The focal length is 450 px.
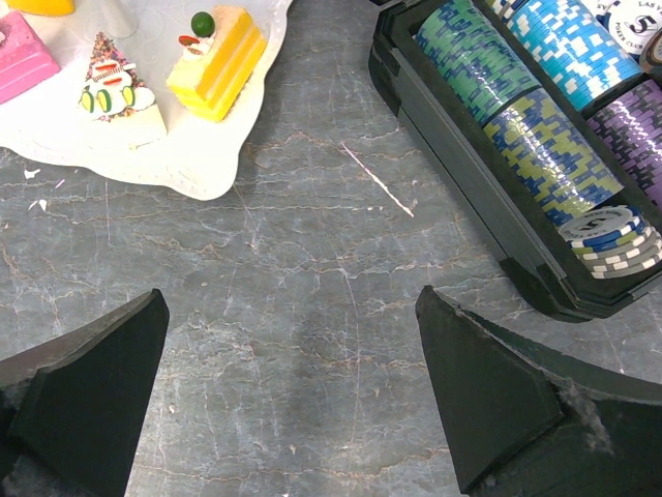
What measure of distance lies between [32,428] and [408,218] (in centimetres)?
24.5

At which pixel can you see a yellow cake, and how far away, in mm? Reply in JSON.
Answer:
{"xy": [216, 51], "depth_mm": 265}

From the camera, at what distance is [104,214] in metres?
0.280

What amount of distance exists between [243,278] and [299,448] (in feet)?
0.341

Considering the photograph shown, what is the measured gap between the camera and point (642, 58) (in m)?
0.255

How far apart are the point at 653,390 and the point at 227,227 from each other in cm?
24.3

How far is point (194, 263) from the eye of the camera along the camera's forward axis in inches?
10.80

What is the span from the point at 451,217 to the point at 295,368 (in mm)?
136

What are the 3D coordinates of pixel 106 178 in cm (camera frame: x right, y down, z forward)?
(-15.0, -4.7, 28.6)

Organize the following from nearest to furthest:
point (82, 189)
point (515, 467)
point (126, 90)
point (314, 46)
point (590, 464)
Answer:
point (590, 464), point (515, 467), point (126, 90), point (82, 189), point (314, 46)

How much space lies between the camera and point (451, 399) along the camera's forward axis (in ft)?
0.399

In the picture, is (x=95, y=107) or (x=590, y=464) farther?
(x=95, y=107)

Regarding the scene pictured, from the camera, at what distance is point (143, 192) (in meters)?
0.285

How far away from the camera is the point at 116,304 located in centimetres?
26.5

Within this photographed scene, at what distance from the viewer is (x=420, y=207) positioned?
0.959ft

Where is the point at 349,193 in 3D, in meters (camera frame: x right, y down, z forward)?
(0.011, -0.036, 0.292)

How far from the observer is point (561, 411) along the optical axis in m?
0.073

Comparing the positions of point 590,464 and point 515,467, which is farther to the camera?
point 515,467
